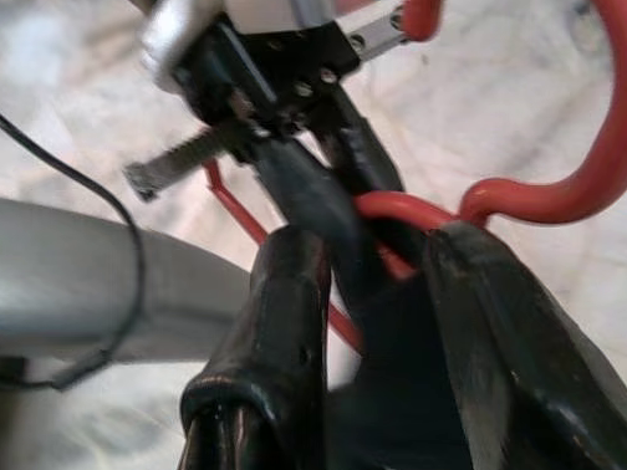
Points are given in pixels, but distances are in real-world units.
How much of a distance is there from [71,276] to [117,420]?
2.440 ft

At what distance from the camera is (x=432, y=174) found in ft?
3.211

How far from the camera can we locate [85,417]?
3.059ft

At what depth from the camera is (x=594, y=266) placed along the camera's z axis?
2.759 feet

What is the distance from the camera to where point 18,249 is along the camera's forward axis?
0.261 meters

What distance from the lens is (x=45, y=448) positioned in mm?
926

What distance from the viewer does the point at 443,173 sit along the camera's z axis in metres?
0.973

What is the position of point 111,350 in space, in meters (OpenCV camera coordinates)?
(-0.121, 0.069, 0.306)

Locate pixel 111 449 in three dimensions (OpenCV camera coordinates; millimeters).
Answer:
(-353, 375, 895)

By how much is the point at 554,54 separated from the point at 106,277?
1.076m

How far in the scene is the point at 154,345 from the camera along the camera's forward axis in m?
0.325

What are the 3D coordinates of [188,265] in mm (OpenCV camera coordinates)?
(-83, 20, 338)

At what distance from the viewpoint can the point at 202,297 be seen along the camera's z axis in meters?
0.338

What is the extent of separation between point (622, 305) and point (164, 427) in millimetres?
804

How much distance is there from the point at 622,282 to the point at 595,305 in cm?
6.3

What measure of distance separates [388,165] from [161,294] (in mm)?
197

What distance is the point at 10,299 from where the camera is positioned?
258 mm

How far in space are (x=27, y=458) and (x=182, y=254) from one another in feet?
2.701
